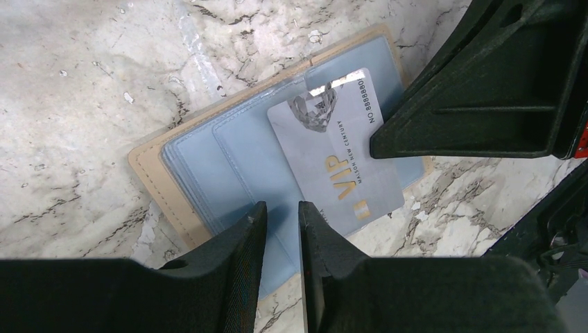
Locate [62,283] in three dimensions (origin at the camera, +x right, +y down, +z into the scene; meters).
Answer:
(-0.025, 0.012, 0.032)

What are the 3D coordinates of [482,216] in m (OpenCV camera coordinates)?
(0.157, 0.039, 0.253)

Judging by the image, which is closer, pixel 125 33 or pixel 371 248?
pixel 125 33

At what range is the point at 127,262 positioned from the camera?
0.034 metres

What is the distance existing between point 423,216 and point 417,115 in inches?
3.97

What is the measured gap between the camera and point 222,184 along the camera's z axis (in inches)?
5.55

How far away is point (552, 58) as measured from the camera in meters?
0.126

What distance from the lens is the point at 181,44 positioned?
13.6cm

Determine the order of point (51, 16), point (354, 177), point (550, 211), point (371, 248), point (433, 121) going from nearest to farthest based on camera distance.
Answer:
point (51, 16), point (433, 121), point (354, 177), point (371, 248), point (550, 211)

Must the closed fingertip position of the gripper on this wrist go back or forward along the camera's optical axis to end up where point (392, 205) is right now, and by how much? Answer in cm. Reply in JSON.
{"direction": "forward", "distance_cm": 3.6}

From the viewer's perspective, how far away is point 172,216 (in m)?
0.139

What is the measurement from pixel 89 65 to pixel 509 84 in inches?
7.22

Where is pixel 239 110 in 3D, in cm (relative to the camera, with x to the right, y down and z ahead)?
(-2.7, -2.8, 14.2)

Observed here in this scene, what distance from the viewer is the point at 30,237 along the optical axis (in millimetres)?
120

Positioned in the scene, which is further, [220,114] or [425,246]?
[425,246]

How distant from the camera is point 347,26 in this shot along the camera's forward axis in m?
0.173

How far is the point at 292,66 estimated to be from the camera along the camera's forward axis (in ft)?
0.526

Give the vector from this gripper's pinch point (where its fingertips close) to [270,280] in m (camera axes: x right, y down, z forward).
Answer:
(-0.007, 0.041, 0.012)

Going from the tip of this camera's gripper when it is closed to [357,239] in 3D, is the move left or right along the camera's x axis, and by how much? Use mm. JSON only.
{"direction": "right", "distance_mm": 47}

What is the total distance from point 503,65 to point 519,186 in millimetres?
188

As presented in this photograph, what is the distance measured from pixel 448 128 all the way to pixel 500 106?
0.023 m

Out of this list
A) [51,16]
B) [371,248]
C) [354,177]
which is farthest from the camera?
[371,248]

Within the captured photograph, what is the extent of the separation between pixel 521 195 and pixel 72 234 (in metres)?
0.338

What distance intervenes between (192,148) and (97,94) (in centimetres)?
4.4

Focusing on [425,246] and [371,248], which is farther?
[425,246]

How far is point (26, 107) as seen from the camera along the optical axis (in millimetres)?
114

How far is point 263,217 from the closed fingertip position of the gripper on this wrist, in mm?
16
